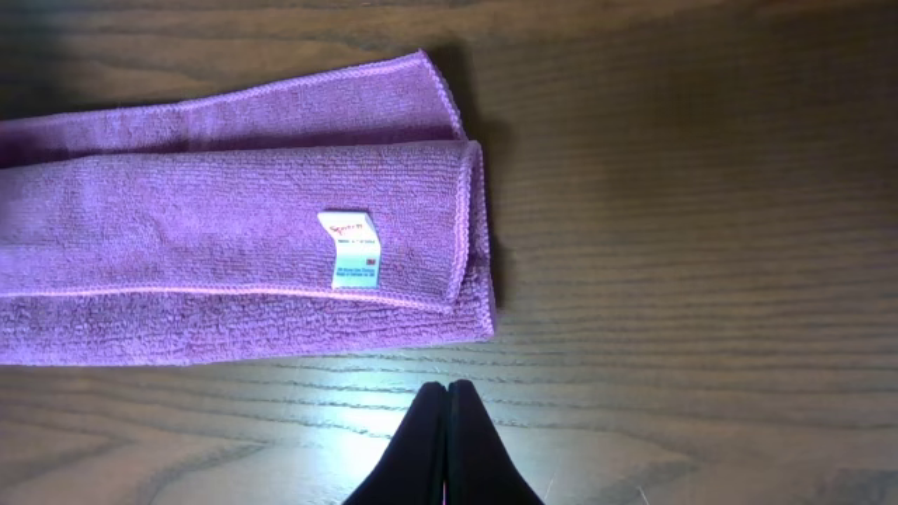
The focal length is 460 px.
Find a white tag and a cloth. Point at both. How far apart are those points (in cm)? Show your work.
White tag: at (347, 225), depth: about 18.3 cm
Cloth: at (166, 244), depth: about 20.9 cm
Difference across the image: about 9.0 cm
Depth difference = 20.9 - 18.3 = 2.6 cm
Straight-line distance = sqrt(difference across the image^2 + depth difference^2) = sqrt(9.0^2 + 2.6^2) = 9.4 cm
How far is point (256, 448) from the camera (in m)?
0.225
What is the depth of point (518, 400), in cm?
19.9
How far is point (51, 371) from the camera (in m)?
0.247
